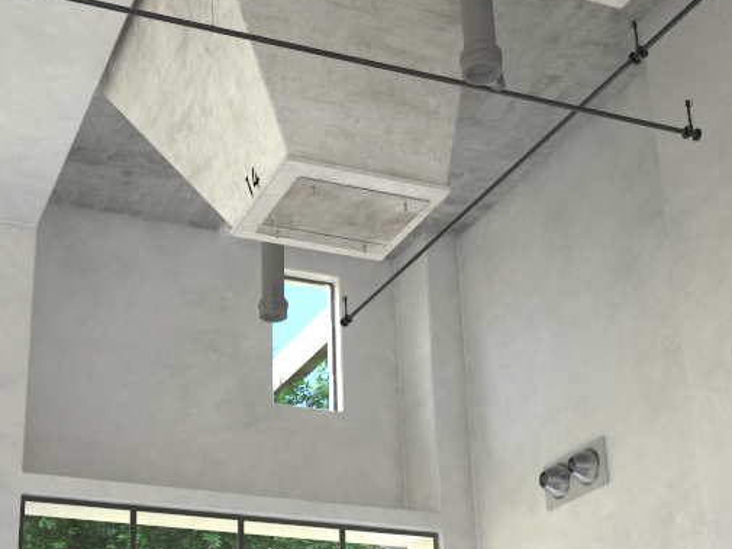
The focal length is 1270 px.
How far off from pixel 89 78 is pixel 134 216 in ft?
12.6

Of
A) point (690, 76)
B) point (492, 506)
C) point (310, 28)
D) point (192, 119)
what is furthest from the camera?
point (492, 506)

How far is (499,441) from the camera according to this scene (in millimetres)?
13816

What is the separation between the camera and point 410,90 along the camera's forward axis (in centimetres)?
909

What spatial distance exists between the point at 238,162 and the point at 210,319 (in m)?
5.67

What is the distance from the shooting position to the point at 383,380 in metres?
15.2

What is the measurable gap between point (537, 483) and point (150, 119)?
5.51 m

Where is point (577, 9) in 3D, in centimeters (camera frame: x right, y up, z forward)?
(184, 231, 1170)

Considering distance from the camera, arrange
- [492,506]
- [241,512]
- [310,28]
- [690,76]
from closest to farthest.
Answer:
[310,28]
[690,76]
[241,512]
[492,506]

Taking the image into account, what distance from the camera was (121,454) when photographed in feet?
43.8

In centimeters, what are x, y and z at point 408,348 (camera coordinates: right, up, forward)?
(49, -89, 1522)

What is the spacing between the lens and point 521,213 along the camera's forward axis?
14.2 metres

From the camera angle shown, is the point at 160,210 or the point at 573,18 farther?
the point at 160,210

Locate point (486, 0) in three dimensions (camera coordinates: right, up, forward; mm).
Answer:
(664, 1522, 7430)

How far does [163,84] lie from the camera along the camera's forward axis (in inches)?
396

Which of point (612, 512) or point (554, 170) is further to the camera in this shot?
point (554, 170)

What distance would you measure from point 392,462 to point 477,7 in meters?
8.21

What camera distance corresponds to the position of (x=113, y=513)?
27.4 meters

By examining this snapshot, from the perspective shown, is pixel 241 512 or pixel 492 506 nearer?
pixel 241 512

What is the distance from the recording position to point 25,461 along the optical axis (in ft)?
42.3

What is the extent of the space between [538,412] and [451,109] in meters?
4.92

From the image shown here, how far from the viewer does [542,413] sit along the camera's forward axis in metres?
13.1

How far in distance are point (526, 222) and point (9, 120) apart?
5.65 metres
